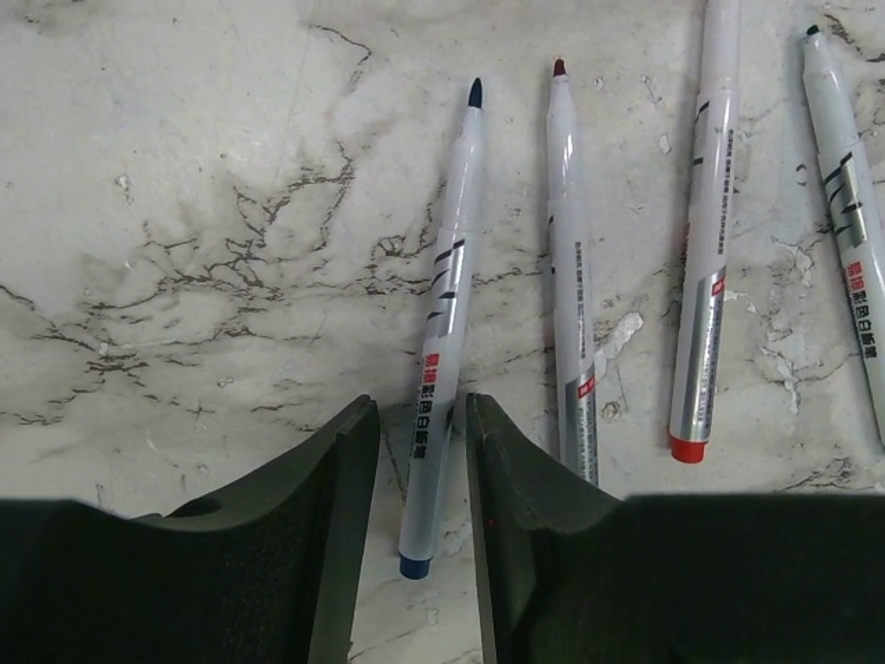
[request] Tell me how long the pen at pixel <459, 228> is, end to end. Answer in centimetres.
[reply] Somewhere around 13.7 centimetres.
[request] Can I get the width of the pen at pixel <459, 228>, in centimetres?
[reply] 1.0 centimetres wide.
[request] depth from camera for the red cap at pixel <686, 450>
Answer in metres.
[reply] Maybe 0.154 metres.
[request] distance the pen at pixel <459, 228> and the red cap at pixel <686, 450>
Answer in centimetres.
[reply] Somewhere around 9.0 centimetres.
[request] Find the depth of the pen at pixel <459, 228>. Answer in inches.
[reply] Depth: 5.5 inches.
